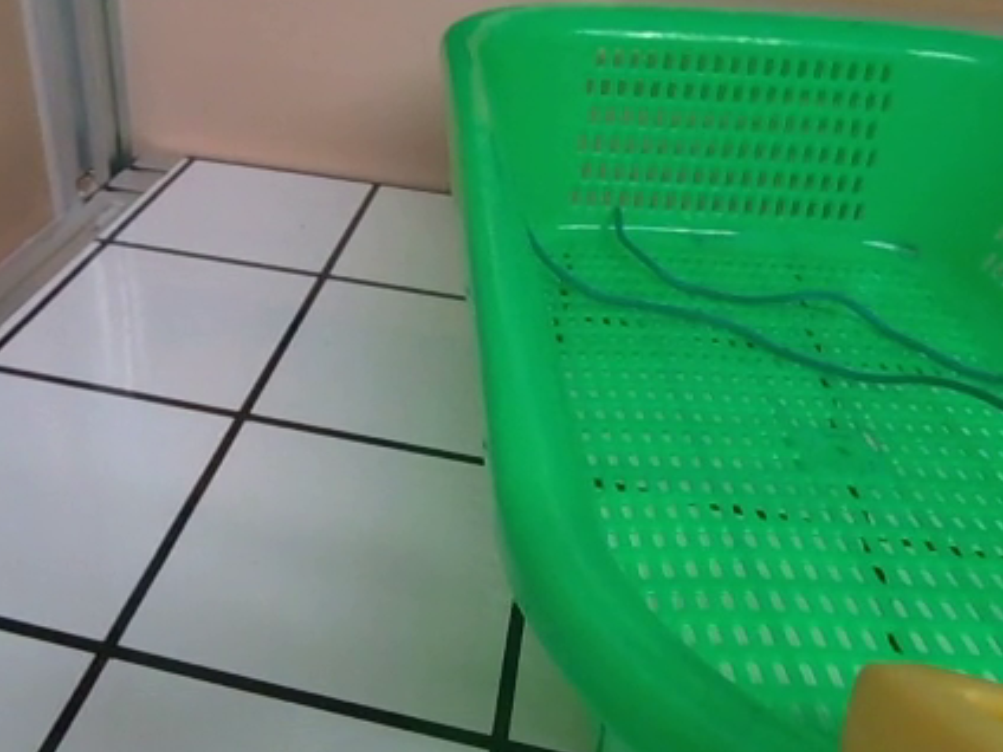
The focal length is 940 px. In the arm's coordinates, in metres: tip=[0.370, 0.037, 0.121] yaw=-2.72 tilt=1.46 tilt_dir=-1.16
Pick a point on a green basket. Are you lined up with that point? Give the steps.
Green basket: pixel (564, 483)
Where the gripper would land if it went straight down: below the picture
Gap right in the picture ≈ 0.029 m
Gap up in the picture ≈ 0.053 m
Picture right, in the arm's axes = (cos(yaw), sin(yaw)) = (cos(-2.72), sin(-2.72)) = (-0.912, -0.409)
Picture up, in the arm's axes = (-sin(yaw), cos(yaw)) = (0.409, -0.912)
Move = gap right × picture right + gap up × picture up = 0.029 × (-0.912, -0.409) + 0.053 × (0.409, -0.912) = (-0.005, -0.060) m
Target = tip + move = (0.370, 0.037) + (-0.005, -0.060) = (0.365, -0.023) m
Length of the move = √((-0.005)² + (-0.060)²) = 0.060 m
Lined up (within 0.02 m)? 0.060 ≥ 0.02, so no
